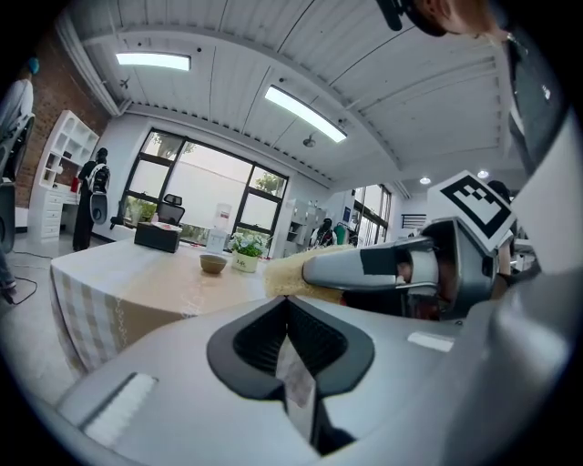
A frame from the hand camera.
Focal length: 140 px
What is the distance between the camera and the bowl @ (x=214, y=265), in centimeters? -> The depth is 47.3 cm.
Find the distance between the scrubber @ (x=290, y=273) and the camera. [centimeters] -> The depth is 13.1 cm.
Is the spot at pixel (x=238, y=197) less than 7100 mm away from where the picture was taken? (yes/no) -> Yes
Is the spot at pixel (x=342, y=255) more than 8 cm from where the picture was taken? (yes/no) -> Yes
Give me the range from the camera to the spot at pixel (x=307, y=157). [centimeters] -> Estimated at 296.7 cm.
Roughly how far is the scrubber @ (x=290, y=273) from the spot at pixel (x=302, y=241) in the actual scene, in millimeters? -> 2795 mm or so.
